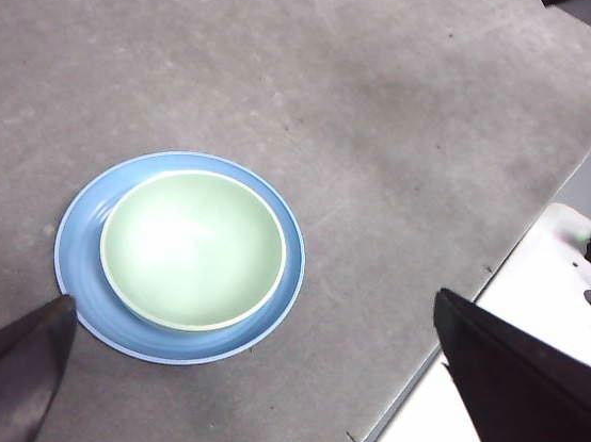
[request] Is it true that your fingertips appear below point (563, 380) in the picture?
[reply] no
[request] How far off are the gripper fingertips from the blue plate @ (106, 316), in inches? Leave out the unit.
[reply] 11.1
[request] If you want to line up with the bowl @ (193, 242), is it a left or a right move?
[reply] left
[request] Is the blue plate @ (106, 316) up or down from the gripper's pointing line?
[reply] down
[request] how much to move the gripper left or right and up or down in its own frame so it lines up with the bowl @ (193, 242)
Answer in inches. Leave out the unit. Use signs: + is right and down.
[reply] (-2.2, 4.7)
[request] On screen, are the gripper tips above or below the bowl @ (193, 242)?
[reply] below
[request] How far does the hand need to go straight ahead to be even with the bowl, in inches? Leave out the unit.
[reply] 10.7
